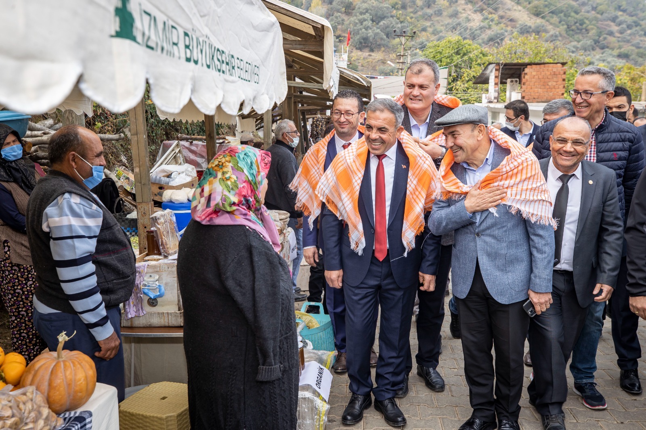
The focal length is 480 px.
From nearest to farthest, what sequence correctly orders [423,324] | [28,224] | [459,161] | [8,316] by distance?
[28,224] < [459,161] < [423,324] < [8,316]

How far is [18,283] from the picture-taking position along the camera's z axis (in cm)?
365

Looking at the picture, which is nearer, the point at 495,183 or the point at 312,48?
the point at 495,183

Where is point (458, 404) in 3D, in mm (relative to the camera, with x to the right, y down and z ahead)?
(1077, 1515, 3828)

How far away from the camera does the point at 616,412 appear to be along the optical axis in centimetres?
368

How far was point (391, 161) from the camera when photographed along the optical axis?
3.41 metres

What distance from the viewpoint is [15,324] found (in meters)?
3.57

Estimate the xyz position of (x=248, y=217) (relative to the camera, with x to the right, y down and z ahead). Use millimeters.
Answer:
(-370, 11, 2387)

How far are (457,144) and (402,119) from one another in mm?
546

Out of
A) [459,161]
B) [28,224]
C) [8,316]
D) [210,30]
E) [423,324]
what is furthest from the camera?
[8,316]

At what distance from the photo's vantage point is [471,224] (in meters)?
3.17

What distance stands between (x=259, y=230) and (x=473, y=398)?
6.88 feet

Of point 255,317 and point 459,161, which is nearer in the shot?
point 255,317

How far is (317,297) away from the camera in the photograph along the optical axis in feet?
19.0

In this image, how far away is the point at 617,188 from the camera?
3934mm

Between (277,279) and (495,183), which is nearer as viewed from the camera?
(277,279)

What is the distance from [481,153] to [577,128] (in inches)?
27.1

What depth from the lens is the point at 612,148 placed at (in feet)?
12.6

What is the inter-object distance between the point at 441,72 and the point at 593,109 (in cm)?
3861

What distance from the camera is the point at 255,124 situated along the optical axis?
57.9 ft

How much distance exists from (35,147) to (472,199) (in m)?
5.56

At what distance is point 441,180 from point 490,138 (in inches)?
16.3

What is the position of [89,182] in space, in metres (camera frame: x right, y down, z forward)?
(-1.36, -0.19, 2.79)
